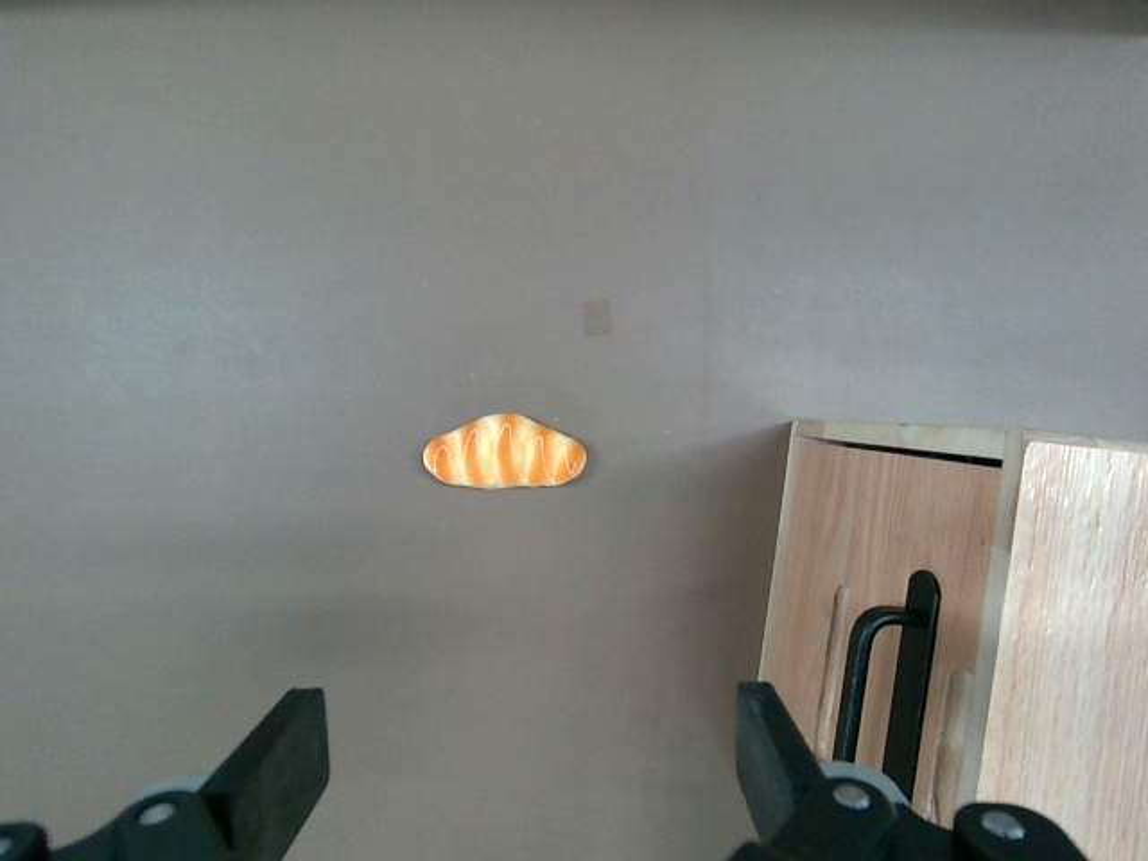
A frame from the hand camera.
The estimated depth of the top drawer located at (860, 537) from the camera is 440 mm.
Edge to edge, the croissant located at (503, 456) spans 61 mm.
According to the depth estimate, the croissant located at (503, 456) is 573 mm from the camera.
